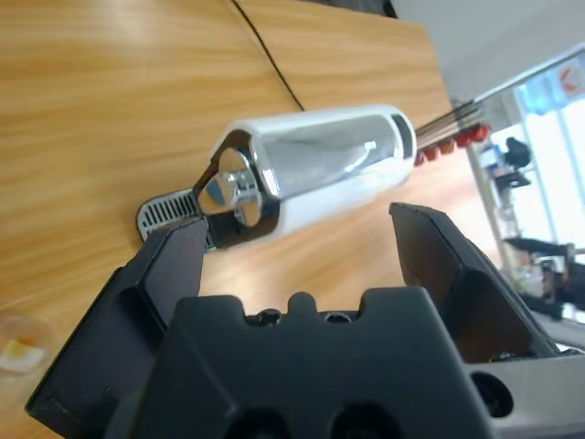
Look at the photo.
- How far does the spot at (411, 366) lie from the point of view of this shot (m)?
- It's about 0.05 meters away.
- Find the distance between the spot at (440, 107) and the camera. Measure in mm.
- Depth: 763 millimeters.
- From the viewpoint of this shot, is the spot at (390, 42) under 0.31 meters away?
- No.
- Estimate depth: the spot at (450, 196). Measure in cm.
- It's roughly 73 centimeters from the lens.
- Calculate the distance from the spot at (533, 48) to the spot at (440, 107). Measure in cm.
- 134 centimeters or so.
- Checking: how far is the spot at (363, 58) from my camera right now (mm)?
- Depth: 602 millimeters.
